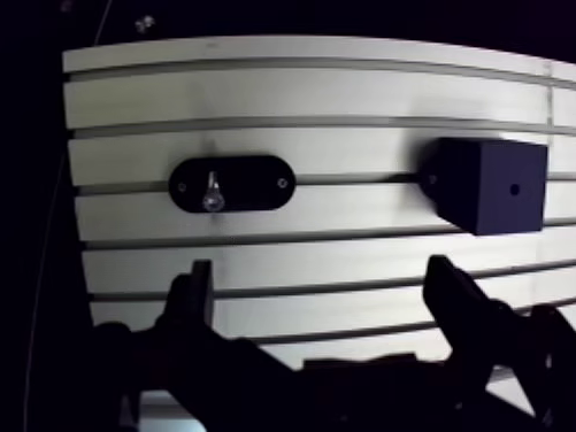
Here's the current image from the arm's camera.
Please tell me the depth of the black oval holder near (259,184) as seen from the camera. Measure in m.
Close to 0.358 metres.
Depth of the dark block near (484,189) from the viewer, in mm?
I'd estimate 326 millimetres.
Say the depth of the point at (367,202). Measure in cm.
Around 39.0 centimetres.
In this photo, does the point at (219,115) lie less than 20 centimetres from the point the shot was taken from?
no
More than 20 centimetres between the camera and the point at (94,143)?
yes
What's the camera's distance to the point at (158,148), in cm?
Somewhere near 35.4 centimetres.
